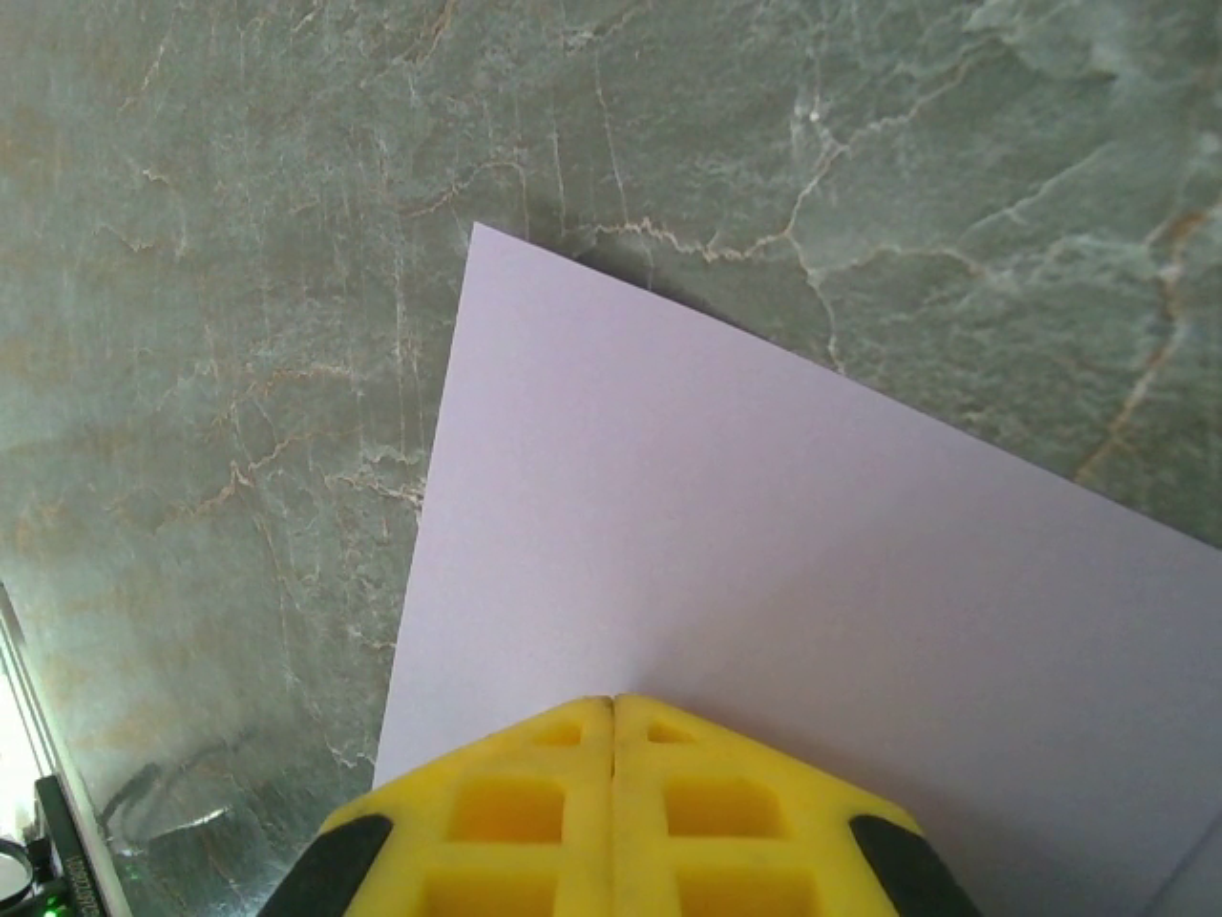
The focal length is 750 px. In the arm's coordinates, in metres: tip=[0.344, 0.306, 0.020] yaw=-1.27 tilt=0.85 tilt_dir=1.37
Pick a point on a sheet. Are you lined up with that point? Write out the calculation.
Sheet: at (764, 516)
Spot straight below the gripper: (636, 726)
Offset right in the image ≈ 0.019 m
Offset up in the image ≈ 0.029 m
Image right, in the arm's axes = (cos(yaw), sin(yaw)) = (cos(-1.27), sin(-1.27)) = (0.296, -0.955)
Image up, in the arm's axes = (-sin(yaw), cos(yaw)) = (0.955, 0.296)
Move = offset right × image right + offset up × image up = 0.019 × (0.296, -0.955) + 0.029 × (0.955, 0.296) = (0.033, -0.010) m
New position = tip + move = (0.344, 0.306) + (0.033, -0.010) = (0.377, 0.296) m
Distance to move = √(0.033² + (-0.010)²) = 0.034 m
Lined up (within 0.02 m)? 0.034 ≥ 0.02, so no
